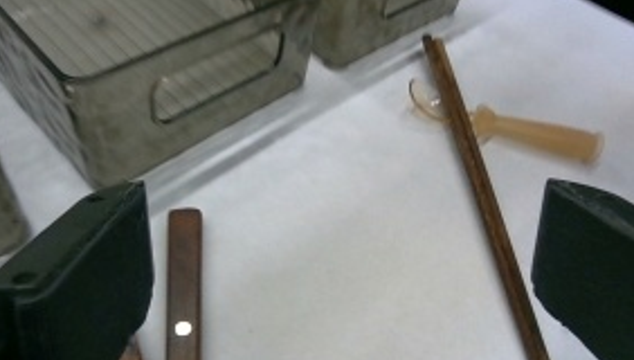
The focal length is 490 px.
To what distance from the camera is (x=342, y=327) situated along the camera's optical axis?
22.5cm

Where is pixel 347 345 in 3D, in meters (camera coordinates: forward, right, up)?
(0.219, 0.013, -0.074)

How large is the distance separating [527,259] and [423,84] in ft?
0.47

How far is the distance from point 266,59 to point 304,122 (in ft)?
0.16

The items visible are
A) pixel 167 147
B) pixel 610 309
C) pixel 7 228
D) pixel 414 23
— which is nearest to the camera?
pixel 610 309

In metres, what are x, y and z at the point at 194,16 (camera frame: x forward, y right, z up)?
(0.348, -0.089, 0.118)

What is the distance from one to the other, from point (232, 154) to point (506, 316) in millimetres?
167

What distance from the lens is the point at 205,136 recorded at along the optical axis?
275 millimetres

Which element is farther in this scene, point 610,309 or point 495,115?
point 495,115

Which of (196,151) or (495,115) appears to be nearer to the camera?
(196,151)

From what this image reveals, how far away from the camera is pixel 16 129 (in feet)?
0.85

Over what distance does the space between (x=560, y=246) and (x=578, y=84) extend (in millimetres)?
344

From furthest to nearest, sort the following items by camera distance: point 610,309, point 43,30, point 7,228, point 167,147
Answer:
point 43,30, point 167,147, point 7,228, point 610,309

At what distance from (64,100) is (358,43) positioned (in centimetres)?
20.0

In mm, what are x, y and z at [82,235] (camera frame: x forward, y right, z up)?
(72, -35, -8)

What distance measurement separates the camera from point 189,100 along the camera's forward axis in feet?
0.94

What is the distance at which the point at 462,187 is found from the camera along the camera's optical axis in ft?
0.96

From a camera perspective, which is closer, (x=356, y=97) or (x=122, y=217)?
(x=122, y=217)

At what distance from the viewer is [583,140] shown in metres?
0.31

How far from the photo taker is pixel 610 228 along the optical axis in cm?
7.7

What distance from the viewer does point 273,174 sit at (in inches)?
10.75

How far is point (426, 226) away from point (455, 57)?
165mm

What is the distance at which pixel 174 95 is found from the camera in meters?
0.28
